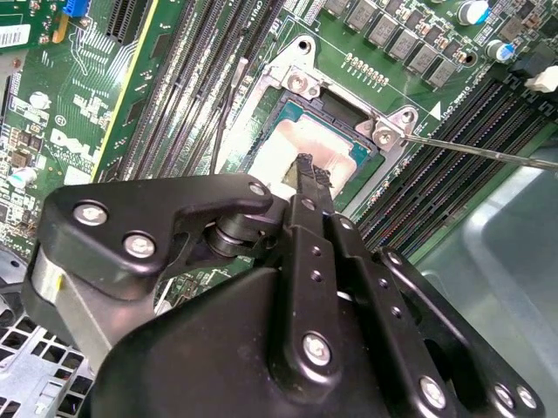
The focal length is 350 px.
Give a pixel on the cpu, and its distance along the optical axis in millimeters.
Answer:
(280, 139), 157 millimeters

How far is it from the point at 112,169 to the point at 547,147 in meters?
0.203

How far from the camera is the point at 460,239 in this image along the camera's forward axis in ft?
0.596

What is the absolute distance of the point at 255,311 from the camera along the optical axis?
0.073 m

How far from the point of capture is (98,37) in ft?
0.476

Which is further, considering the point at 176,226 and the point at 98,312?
the point at 176,226

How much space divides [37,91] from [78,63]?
0.026m

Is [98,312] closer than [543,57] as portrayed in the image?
Yes

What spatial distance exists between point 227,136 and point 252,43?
42mm

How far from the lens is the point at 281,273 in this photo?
87mm

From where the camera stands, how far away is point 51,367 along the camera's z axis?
0.759 feet

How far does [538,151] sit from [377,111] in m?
0.082

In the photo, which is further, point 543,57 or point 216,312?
point 543,57

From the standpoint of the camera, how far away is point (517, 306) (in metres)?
0.140

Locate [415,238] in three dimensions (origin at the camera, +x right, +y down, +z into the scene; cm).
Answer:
(7.5, 1.7, 18.9)

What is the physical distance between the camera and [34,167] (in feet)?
0.585

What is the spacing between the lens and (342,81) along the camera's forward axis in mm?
150

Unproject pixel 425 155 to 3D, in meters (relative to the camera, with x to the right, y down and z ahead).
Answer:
(0.069, -0.024, 0.160)
